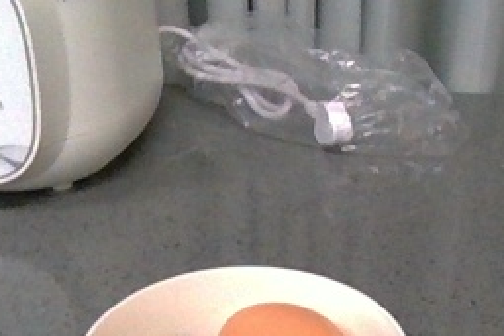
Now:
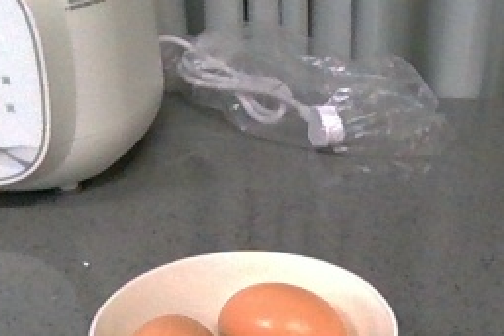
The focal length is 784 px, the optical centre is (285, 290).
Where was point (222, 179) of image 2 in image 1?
[223, 180]
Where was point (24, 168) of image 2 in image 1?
[14, 168]
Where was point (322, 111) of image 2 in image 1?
[329, 107]
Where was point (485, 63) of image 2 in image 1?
[499, 57]
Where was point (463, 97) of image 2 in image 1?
[477, 92]
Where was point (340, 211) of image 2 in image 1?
[347, 215]
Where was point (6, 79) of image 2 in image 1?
out of view
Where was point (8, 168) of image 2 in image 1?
out of view
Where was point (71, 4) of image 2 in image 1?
out of view
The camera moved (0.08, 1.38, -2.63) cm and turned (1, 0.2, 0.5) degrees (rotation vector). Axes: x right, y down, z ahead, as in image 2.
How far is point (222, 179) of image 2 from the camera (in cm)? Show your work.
Same point in image 1: (223, 180)
Lens distortion: small
Without the rotation = (223, 180) rotated by (-1, -0.2, -0.5) degrees = (219, 194)
Disparity in y = 194 - 179 = 15 px
Pixels from centre = 194 - 290 = -96 px
Depth = (focal length * move down - pixels from centre * move ahead) / disparity = (784 * 1.38 - (-96) * (-2.63)) / 15 = (1081.92 - 252.48) / 15 = 829.44 / 15 = 55.3 cm
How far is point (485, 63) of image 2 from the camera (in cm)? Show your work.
Same point in image 1: (499, 57)
Lens distortion: small
Without the rotation = (499, 57) rotated by (-1, -0.2, -0.5) degrees = (493, 70)
Disparity in x = 493 - 485 = 8 px, too small to triangulate
Estimated depth ≈ 70.6 cm
